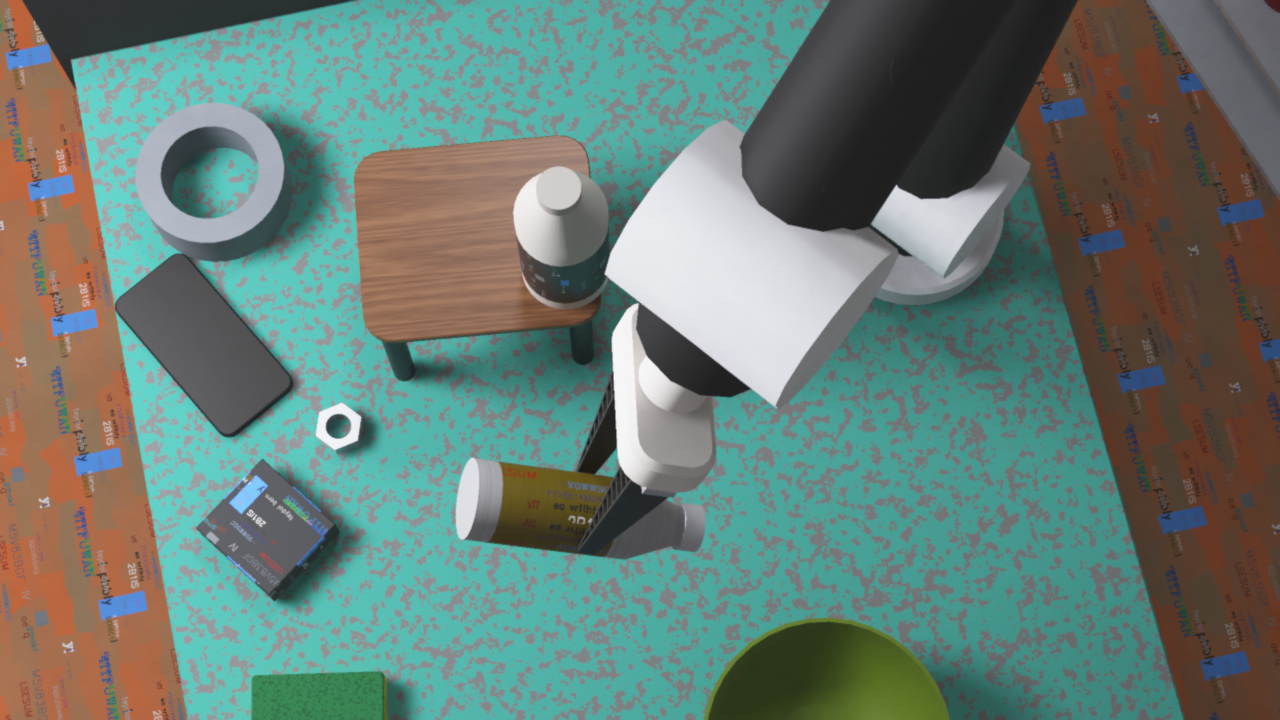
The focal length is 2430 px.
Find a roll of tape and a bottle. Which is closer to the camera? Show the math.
Roll of tape: at (198, 138), depth ≈ 191.0 cm
Bottle: at (563, 237), depth ≈ 163.4 cm
Comparison: 163.4 < 191.0
Answer: bottle
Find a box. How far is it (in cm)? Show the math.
Position in the image: (268, 529)
Edges: (229, 493), (307, 565)
Size in the image = √((307 - 229)² + (565 - 493)²) = 106 px
True size ≈ 8.2 cm
Distance = focal length × true size / size in the image = 2430 × 8.2 / 106 = 188.0 cm
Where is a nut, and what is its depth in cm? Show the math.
Position in the image: (333, 416)
Edges: (317, 438), (361, 419)
Size in the image = √((361 - 317)² + (438 - 419)²) = 48 px
True size ≈ 3.6 cm
Distance = focal length × true size / size in the image = 2430 × 3.6 / 48 = 182.2 cm
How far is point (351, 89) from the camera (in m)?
1.951
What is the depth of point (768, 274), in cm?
124.0
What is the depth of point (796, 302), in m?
1.237
